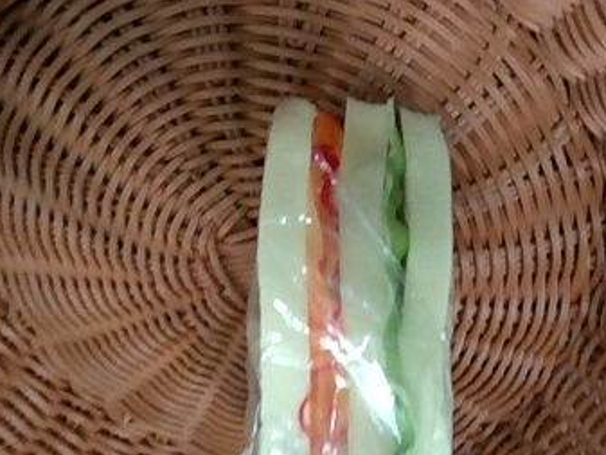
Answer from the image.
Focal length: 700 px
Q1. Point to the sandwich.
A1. column 349, row 401

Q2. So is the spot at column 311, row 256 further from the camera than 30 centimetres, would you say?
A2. No.

